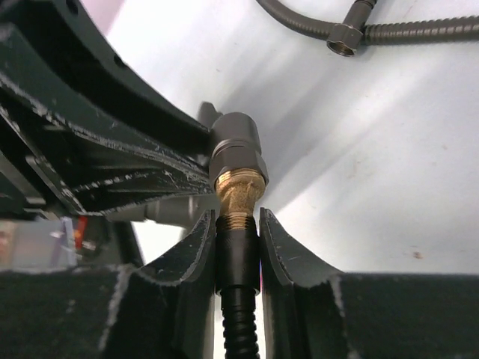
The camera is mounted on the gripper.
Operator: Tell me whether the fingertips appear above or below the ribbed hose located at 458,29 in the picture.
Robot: Below
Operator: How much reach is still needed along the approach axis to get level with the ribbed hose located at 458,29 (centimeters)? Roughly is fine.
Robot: Roughly 10 centimeters
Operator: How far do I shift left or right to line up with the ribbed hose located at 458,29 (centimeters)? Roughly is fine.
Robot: Right 13 centimeters
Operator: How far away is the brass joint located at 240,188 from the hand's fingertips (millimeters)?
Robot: Roughly 15 millimeters
